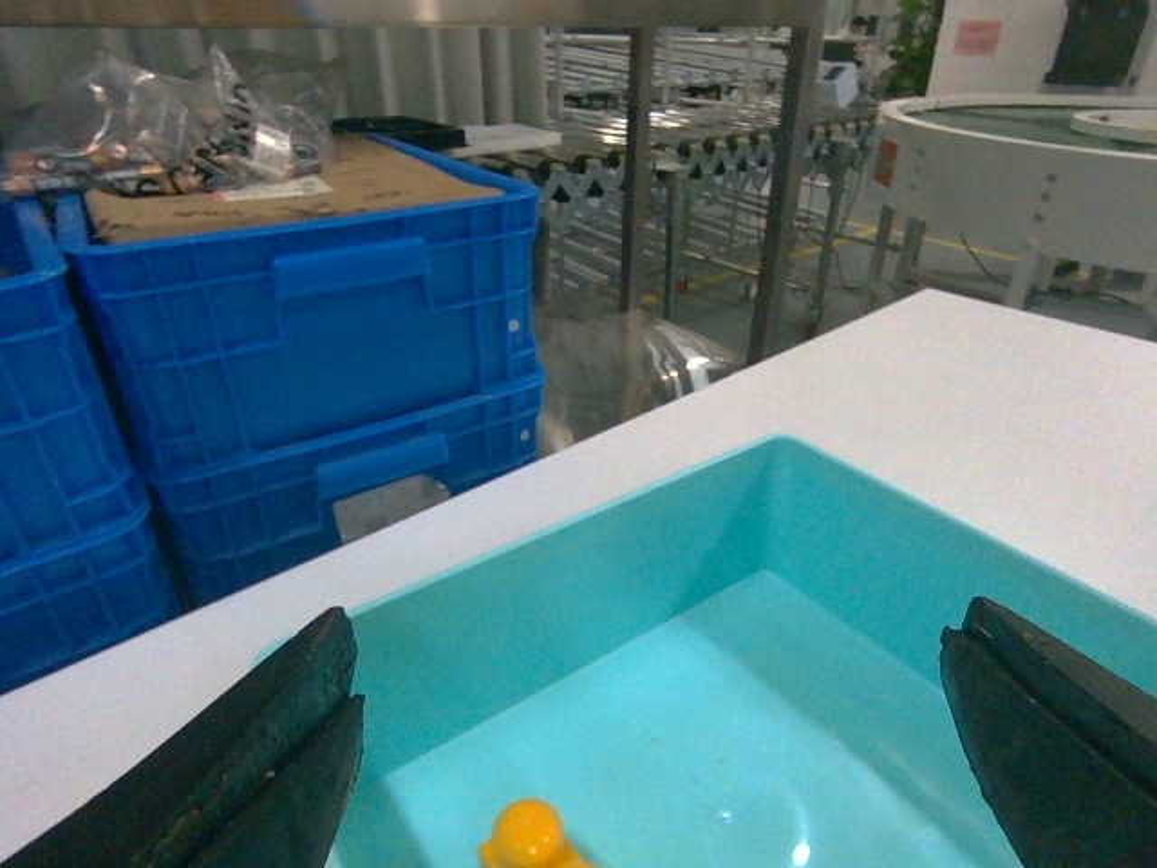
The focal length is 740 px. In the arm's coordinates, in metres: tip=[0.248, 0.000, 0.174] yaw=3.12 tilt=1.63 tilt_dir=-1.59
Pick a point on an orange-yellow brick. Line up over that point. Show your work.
Orange-yellow brick: pixel (530, 836)
Spot straight below the gripper: below the image
Error right in the image ≈ -0.029 m
Error up in the image ≈ 0.094 m
Image right, in the arm's axes = (cos(yaw), sin(yaw)) = (cos(3.12), sin(3.12)) = (-1.000, 0.022)
Image up, in the arm's axes = (-sin(yaw), cos(yaw)) = (-0.022, -1.000)
Move = error right × image right + error up × image up = -0.029 × (-1.000, 0.022) + 0.094 × (-0.022, -1.000) = (0.027, -0.095) m
Goal = tip + move = (0.248, 0.000) + (0.027, -0.095) = (0.275, -0.095) m
Distance to move = √(0.027² + (-0.095)²) = 0.099 m
Lined up to begin with (within 0.02 m)? 0.099 ≥ 0.02, so no
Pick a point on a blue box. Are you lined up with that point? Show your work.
Blue box: pixel (597, 579)
Spot straight below the gripper: below the image
Error right in the image ≈ -0.003 m
Error up in the image ≈ 0.232 m
Image right, in the arm's axes = (cos(yaw), sin(yaw)) = (cos(3.12), sin(3.12)) = (-1.000, 0.022)
Image up, in the arm's axes = (-sin(yaw), cos(yaw)) = (-0.022, -1.000)
Move = error right × image right + error up × image up = -0.003 × (-1.000, 0.022) + 0.232 × (-0.022, -1.000) = (-0.002, -0.232) m
Goal = tip + move = (0.248, 0.000) + (-0.002, -0.232) = (0.246, -0.232) m
Distance to move = √((-0.002)² + (-0.232)²) = 0.232 m
Lined up (within 0.02 m)? 0.232 ≥ 0.02, so no
